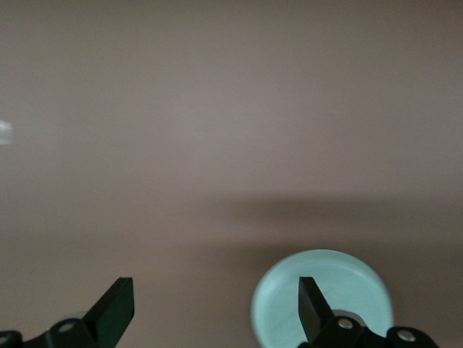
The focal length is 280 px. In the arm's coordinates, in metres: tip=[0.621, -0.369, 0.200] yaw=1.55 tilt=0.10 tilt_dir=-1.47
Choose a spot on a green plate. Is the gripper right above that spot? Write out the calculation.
Green plate: pixel (351, 286)
Where the gripper would land: (242, 207)
Gap right in the image ≈ 0.132 m
Gap up in the image ≈ -0.087 m
Image right, in the arm's axes = (cos(yaw), sin(yaw)) = (cos(1.55), sin(1.55)) = (0.021, 1.000)
Image up, in the arm's axes = (-sin(yaw), cos(yaw)) = (-1.000, 0.021)
Move = gap right × image right + gap up × image up = 0.132 × (0.021, 1.000) + (-0.087) × (-1.000, 0.021) = (0.090, 0.130) m
Goal = tip + move = (0.621, -0.369) + (0.090, 0.130) = (0.711, -0.239) m
Length of the move = √(0.090² + 0.130²) = 0.158 m
Lined up (within 0.02 m)? 0.158 ≥ 0.02, so no
